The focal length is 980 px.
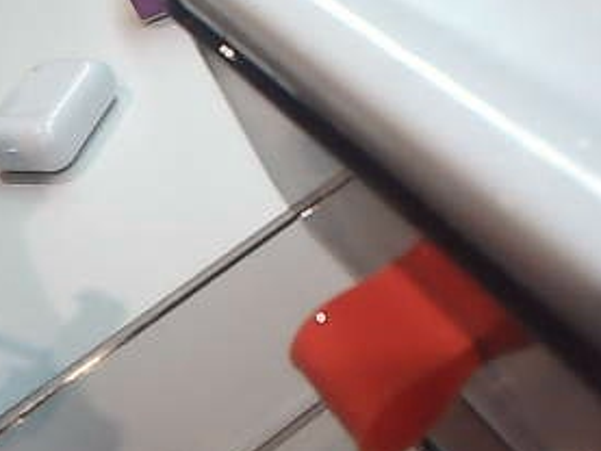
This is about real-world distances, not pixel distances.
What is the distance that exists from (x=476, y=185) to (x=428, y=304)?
29mm

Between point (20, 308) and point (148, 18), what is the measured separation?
0.157 meters

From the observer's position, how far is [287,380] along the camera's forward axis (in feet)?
0.900

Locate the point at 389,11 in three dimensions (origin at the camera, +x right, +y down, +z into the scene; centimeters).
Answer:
(0.9, -2.2, 9.8)

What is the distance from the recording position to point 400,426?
0.344 ft

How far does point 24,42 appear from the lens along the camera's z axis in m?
0.462

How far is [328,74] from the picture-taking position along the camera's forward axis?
97 millimetres

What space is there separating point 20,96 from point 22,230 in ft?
0.191

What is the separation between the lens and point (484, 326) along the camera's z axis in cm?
10.2

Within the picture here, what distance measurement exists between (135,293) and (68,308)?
0.025m

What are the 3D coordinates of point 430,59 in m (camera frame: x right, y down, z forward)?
(0.012, -0.015, 0.091)

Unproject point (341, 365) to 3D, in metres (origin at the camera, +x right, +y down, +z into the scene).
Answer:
(0.004, 0.015, 0.106)

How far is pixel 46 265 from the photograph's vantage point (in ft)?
1.127

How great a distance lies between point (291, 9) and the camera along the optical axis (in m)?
0.104

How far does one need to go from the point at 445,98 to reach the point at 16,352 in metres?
0.261

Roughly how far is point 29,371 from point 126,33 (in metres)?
0.180

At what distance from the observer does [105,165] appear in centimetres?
37.2

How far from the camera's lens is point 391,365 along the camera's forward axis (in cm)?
10.5

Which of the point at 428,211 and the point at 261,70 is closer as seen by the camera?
the point at 428,211
